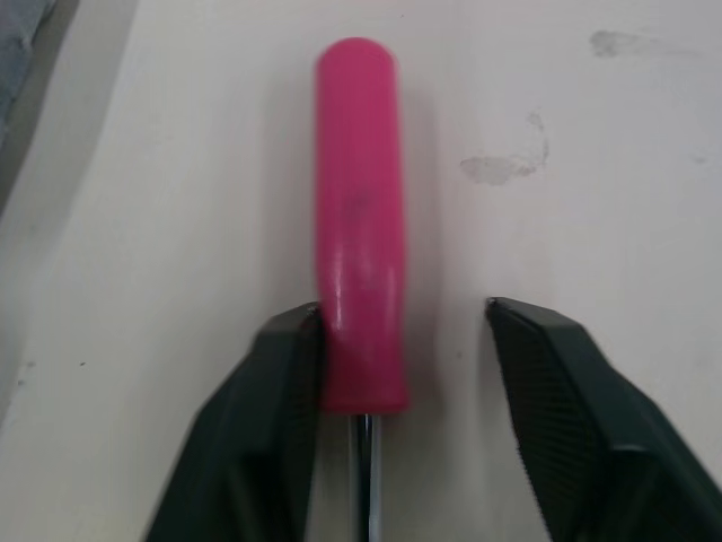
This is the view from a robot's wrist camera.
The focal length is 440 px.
the surface at (482, 419) depth (from camera): 93 mm
the surface at (483, 391) z distance from camera: 95 mm
straight-line distance the surface at (160, 189) to the surface at (373, 505): 88 mm
the surface at (160, 189) depth value: 110 mm
the surface at (424, 333) depth from viewpoint: 97 mm
d(the surface at (192, 349), the surface at (482, 419)): 64 mm
the surface at (186, 304) distance from viewpoint: 101 mm
the surface at (192, 349) distance from lens: 97 mm
